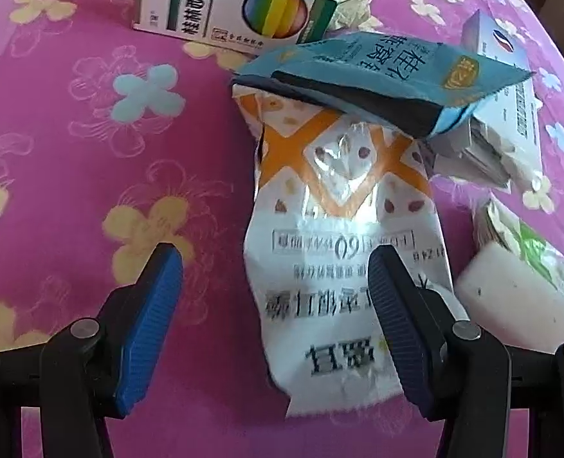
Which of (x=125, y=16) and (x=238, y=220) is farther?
(x=125, y=16)

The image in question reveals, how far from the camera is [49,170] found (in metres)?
0.144

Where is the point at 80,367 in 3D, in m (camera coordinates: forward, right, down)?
(0.068, -0.039, 0.029)

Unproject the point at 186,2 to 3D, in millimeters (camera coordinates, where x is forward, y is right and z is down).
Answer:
(170, -48, -112)

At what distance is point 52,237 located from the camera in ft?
0.443

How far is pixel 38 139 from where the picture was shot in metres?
0.148

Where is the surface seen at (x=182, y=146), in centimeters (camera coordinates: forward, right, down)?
(16.8, -4.4, -3.5)

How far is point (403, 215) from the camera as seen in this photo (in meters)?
0.155

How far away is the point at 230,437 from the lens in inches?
5.03

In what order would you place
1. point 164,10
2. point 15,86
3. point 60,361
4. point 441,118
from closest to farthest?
point 60,361 → point 441,118 → point 15,86 → point 164,10

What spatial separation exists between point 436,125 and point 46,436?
136 mm

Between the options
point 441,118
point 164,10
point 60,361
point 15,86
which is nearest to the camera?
point 60,361

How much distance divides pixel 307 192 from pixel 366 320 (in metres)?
0.051

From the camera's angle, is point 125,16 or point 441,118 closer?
point 441,118

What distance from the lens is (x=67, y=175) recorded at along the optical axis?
0.146 meters

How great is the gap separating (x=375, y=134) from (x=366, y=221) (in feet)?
0.123

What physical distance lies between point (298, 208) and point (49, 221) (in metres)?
0.097

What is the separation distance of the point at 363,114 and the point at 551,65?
36.3cm

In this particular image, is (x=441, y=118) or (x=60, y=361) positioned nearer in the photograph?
(x=60, y=361)

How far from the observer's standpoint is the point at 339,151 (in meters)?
0.147

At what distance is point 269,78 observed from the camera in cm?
15.3

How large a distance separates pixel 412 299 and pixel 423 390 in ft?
0.083

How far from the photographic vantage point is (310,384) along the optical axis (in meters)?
0.125
